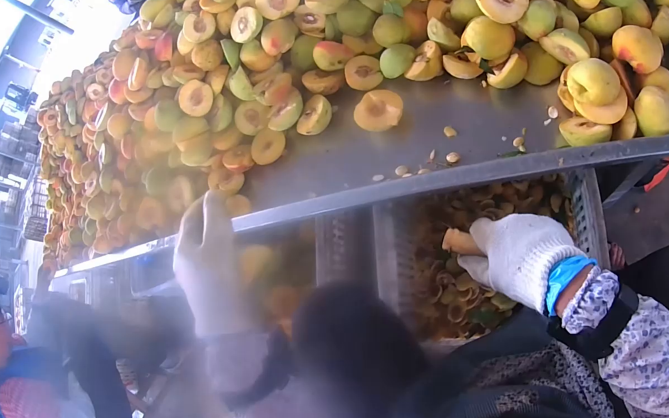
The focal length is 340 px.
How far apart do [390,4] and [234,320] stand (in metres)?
0.411

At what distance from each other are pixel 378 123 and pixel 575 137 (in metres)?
0.233

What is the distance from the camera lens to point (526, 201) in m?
0.550

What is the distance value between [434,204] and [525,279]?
37.3 cm

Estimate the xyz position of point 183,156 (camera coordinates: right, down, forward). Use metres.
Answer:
(-0.246, -0.088, 0.512)

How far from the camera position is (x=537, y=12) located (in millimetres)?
281

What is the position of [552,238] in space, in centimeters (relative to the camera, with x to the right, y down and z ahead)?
(19.2, 2.4, 25.9)

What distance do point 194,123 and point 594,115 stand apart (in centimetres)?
53.7

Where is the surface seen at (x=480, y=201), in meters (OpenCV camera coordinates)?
(0.270, -0.016, 0.597)

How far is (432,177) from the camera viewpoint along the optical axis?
1.101 feet

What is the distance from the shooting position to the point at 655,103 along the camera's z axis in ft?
0.705

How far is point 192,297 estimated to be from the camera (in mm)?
289

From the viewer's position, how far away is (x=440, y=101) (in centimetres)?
42.5

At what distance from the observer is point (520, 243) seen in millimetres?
269

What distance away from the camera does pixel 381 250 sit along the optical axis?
53.9 centimetres

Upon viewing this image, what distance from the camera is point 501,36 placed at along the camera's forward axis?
12.55 inches

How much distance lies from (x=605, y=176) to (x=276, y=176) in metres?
0.606
